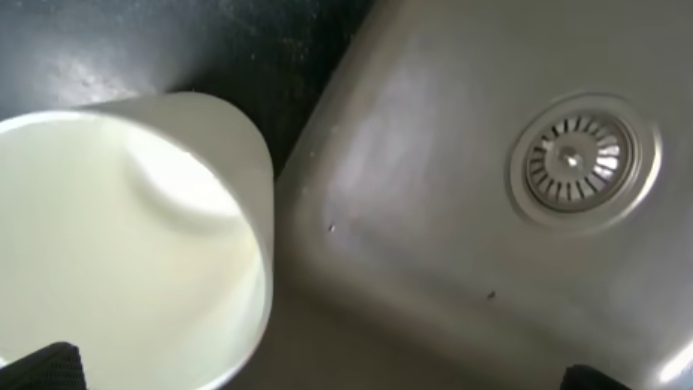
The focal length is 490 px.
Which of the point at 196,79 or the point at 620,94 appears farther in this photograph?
the point at 620,94

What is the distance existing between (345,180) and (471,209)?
102 mm

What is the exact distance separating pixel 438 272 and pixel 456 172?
0.086 metres

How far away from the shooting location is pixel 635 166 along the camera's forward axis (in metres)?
0.384

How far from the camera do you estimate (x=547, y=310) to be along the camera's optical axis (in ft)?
1.390

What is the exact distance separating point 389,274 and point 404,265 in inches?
0.56

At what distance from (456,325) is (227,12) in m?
0.330

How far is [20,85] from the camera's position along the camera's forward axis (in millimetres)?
171

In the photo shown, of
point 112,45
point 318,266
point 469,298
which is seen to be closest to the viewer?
point 112,45

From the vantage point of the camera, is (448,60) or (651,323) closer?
(448,60)

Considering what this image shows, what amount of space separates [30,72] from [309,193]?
226mm

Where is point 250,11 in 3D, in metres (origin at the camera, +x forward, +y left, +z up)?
(0.167, 0.033, 0.062)

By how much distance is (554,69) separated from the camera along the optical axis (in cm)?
35.2

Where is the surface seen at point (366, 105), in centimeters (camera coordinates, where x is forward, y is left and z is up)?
(35.4, -1.4, 6.4)

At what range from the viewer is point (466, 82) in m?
0.352

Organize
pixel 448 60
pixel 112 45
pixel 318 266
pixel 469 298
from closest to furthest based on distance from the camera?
pixel 112 45 < pixel 448 60 < pixel 318 266 < pixel 469 298

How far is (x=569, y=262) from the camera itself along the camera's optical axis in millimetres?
410

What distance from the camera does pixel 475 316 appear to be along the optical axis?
417mm

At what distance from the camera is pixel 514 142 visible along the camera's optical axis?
372 millimetres

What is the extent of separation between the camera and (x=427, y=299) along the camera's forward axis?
0.406 meters

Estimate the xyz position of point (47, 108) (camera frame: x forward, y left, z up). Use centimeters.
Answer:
(17.5, 11.1, 3.2)

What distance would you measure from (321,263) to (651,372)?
31.5 centimetres
